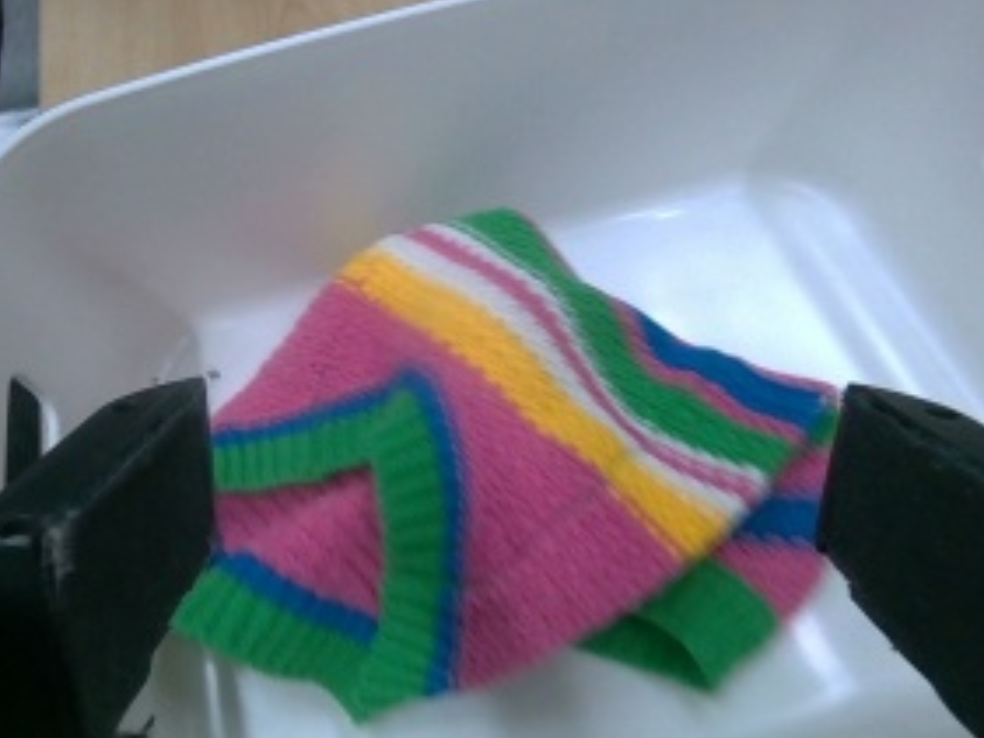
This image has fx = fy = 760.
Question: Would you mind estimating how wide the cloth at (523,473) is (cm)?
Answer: 16.5 cm.

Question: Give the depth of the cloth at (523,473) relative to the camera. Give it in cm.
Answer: 18.4 cm.

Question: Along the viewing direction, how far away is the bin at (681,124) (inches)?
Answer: 10.2 in.

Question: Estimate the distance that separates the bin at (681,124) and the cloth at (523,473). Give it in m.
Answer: 0.149 m.

